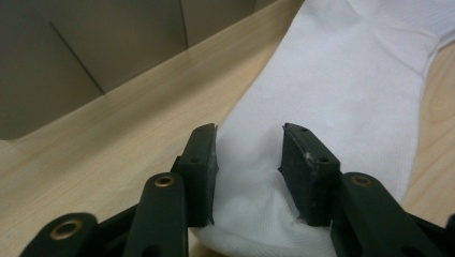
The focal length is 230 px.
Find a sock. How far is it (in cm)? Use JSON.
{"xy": [338, 85], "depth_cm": 13.9}
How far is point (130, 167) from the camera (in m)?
0.115
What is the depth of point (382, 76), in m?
0.143
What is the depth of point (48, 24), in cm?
9.1
